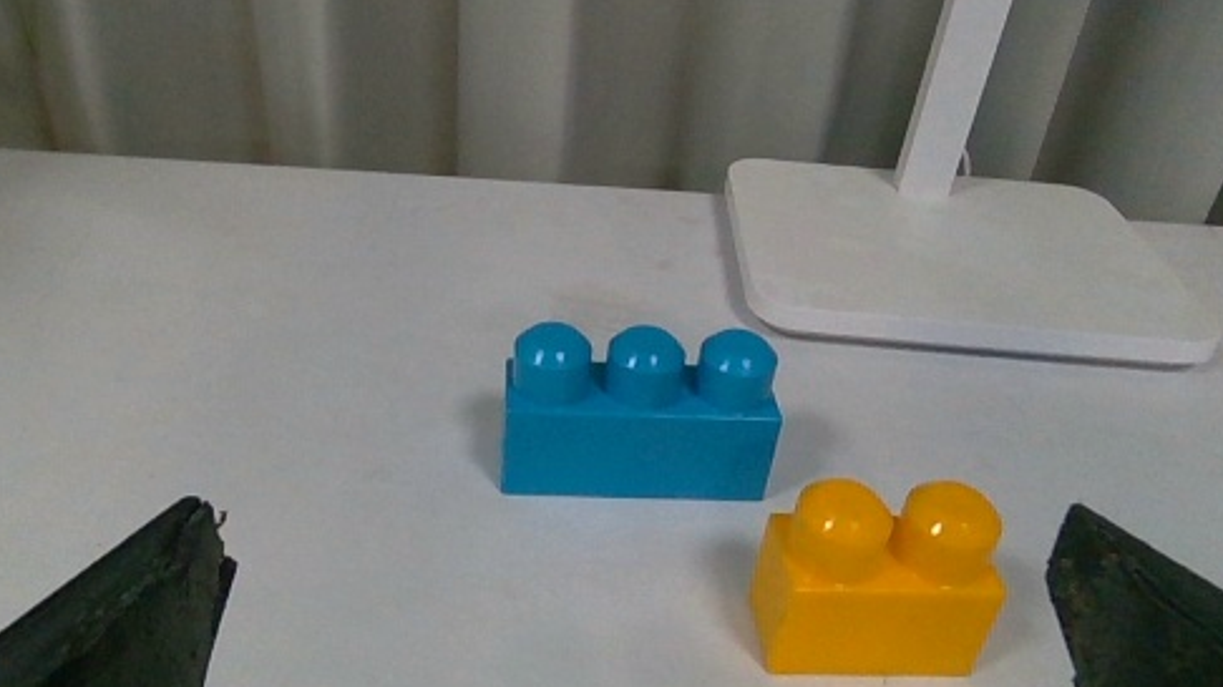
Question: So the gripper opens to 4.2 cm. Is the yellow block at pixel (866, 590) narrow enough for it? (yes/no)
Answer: No.

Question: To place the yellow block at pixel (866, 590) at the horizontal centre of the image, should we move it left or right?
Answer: left

